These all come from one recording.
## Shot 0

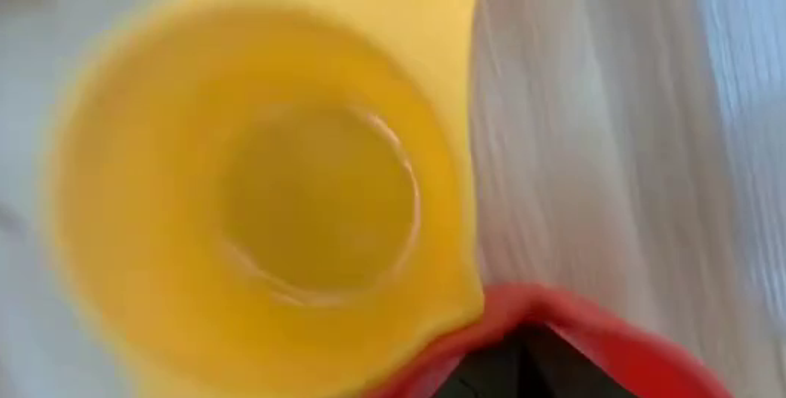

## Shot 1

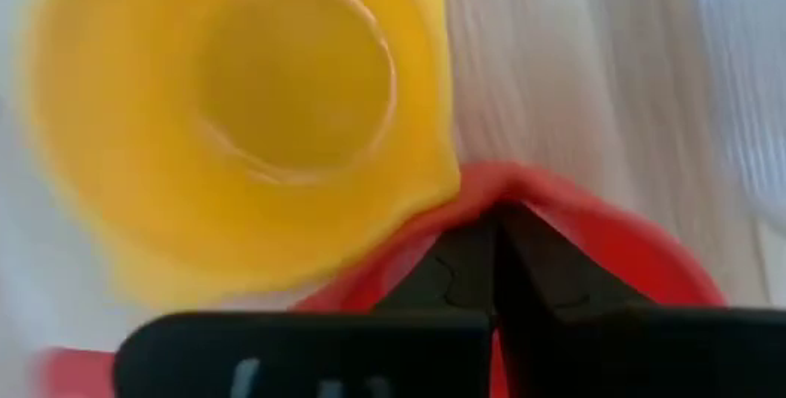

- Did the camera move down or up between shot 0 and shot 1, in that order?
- down
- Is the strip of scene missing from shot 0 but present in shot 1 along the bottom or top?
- bottom
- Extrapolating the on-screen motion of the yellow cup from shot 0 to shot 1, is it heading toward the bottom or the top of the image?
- the top
